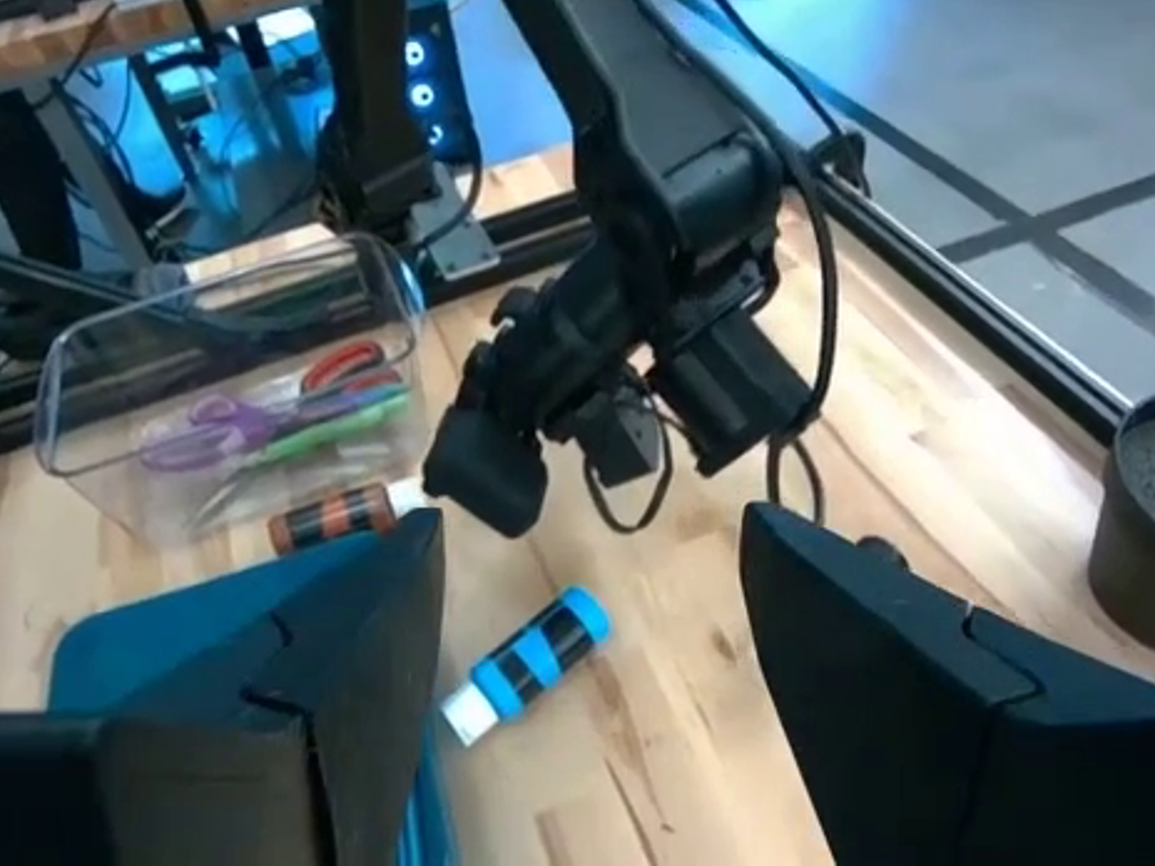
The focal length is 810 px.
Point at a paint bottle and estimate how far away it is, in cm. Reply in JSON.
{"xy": [523, 668], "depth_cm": 42.2}
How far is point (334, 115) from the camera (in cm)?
54.8
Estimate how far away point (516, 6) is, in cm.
33.0
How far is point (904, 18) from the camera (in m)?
2.812
